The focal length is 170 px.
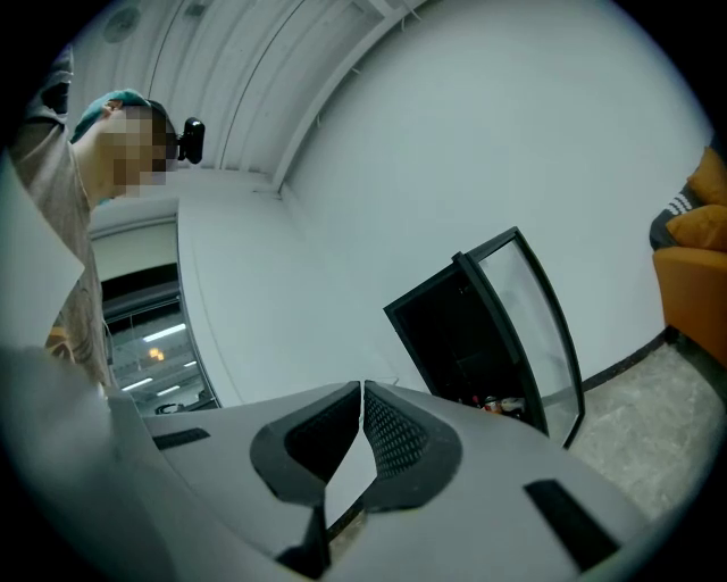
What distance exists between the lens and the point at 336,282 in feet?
4.473

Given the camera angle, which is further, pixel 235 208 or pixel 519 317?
pixel 235 208

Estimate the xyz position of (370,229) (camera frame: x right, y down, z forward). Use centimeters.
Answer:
(4.2, -42.1, 111.2)

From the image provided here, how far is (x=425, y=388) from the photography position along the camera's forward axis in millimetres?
1092

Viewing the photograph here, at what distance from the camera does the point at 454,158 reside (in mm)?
723

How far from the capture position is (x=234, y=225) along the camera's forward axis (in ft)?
3.593

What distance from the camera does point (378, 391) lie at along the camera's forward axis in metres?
0.088

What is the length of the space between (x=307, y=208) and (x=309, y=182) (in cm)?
24.1

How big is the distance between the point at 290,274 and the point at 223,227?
0.637 metres

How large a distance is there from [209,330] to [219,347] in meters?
0.109

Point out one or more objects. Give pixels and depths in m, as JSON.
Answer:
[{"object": "fridge", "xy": [459, 342], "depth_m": 0.787}]

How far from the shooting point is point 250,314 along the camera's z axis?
0.908m

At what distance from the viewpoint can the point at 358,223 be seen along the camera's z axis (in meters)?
1.156

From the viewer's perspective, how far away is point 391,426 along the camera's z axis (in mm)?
71

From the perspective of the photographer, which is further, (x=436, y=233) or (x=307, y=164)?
(x=307, y=164)

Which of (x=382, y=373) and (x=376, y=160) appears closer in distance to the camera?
(x=376, y=160)

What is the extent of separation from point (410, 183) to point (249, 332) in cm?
126.9

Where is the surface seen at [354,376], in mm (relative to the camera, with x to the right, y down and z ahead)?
(-67, 596, 1134)
